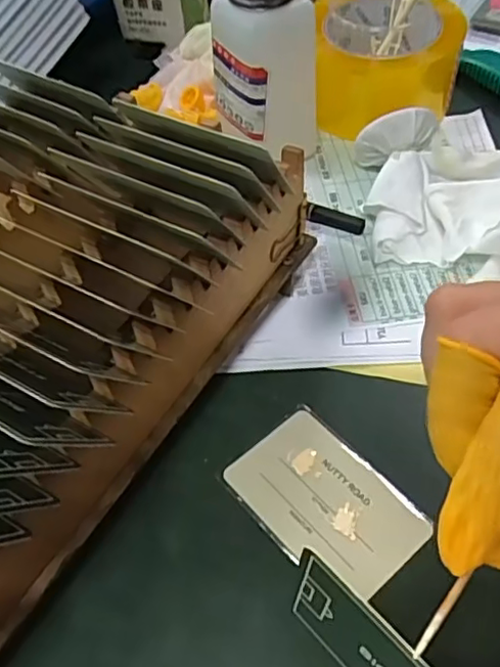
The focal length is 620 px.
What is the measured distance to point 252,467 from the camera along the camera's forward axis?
0.292 m

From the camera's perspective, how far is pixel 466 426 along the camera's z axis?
165 mm

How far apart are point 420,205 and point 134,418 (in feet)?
0.700

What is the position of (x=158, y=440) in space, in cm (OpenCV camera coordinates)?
(-4.2, 4.9, 28.2)

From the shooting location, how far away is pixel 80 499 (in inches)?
10.23

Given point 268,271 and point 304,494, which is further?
point 268,271

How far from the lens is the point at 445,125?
44.3cm

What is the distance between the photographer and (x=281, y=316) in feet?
1.132

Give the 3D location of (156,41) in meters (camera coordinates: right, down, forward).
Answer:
(-0.074, -0.233, 0.500)

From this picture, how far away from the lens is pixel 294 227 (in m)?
0.339

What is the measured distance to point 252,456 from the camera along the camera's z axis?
0.295 m

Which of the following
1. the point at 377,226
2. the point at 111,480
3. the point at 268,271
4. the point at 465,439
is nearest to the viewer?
the point at 465,439

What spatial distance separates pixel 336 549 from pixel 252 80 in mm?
263

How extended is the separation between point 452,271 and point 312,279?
0.081m

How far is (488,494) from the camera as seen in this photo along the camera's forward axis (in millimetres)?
152

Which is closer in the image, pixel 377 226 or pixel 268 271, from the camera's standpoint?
pixel 268 271

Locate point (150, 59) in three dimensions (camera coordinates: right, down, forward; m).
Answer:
(-0.080, -0.222, 0.508)

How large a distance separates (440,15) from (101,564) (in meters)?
0.385

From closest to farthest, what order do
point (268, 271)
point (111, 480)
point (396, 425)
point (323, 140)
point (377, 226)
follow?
point (111, 480) → point (396, 425) → point (268, 271) → point (377, 226) → point (323, 140)

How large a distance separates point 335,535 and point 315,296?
5.48 inches

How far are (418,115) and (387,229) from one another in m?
0.075

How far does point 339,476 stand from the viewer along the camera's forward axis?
28.7cm

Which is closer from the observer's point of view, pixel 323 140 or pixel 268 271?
pixel 268 271
